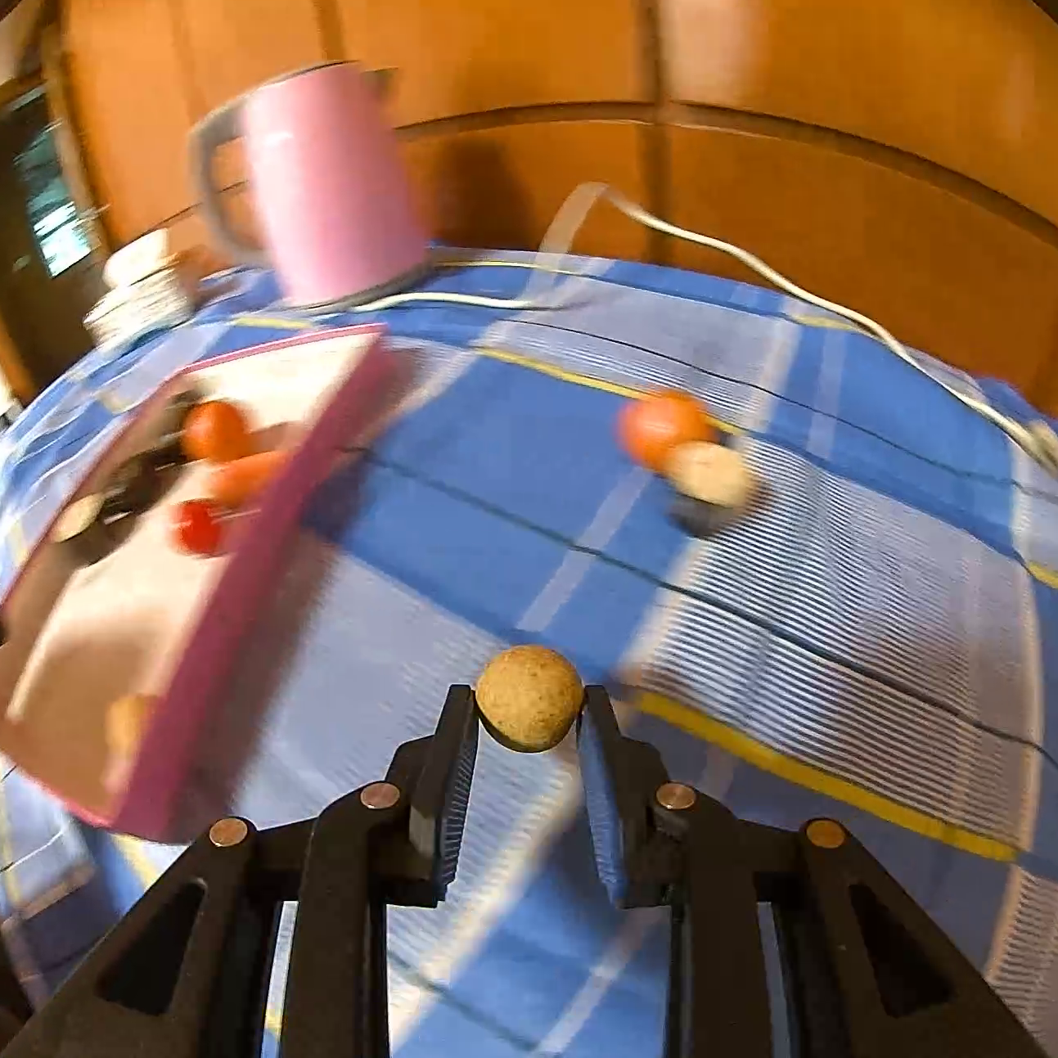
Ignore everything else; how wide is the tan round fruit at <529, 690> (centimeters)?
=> Around 2.4 centimeters, I'd say.
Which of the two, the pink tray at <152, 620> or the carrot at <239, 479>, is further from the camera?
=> Farther: the carrot
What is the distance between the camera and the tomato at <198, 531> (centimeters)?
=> I'd estimate 18.6 centimeters.
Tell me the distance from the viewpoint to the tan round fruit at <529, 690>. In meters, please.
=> Roughly 0.110 meters.
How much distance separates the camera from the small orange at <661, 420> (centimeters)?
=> Its depth is about 19.5 centimeters.
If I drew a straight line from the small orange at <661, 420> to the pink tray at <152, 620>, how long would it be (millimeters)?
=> Just about 238 millimeters.
